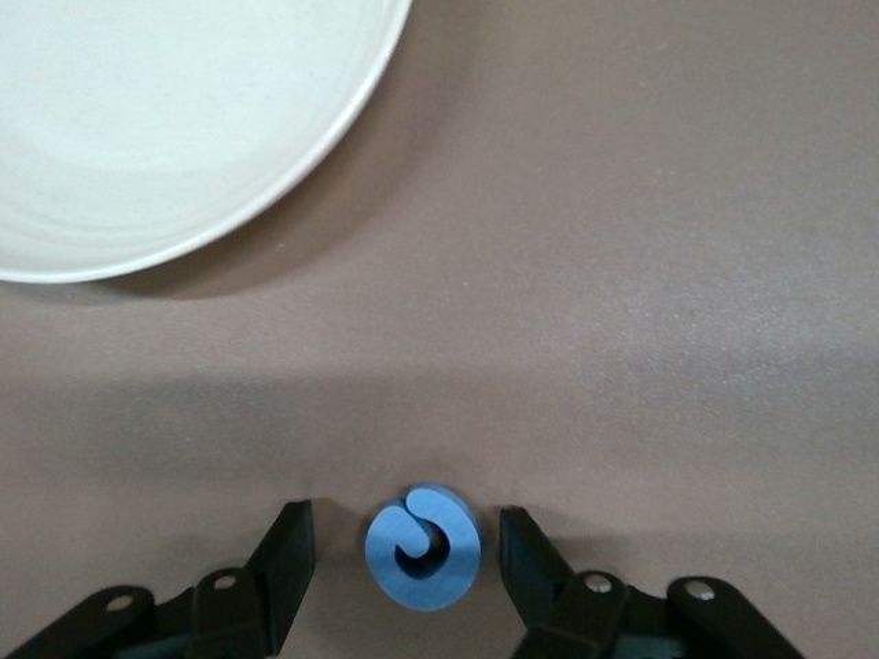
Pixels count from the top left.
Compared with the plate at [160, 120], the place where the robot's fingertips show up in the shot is lower.
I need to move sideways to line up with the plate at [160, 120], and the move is 3.1 inches to the left.
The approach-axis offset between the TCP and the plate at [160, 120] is 0.8 inches.
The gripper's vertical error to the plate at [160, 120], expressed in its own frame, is 5.0 inches up.
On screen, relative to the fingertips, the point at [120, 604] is lower.
